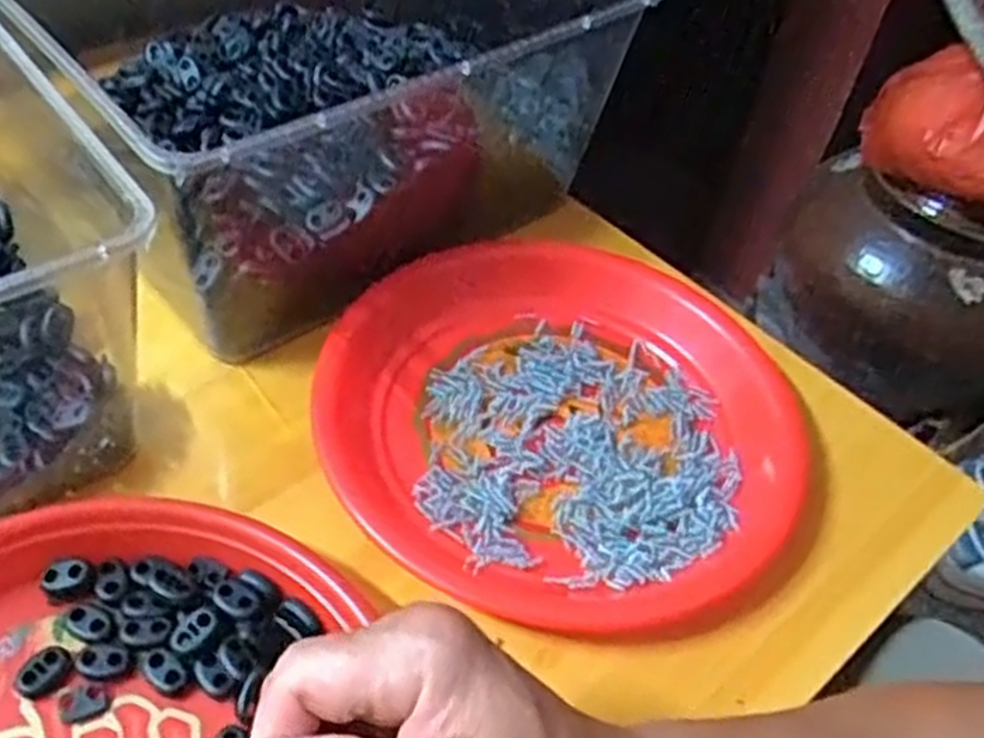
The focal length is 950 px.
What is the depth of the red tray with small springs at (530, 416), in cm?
46.7
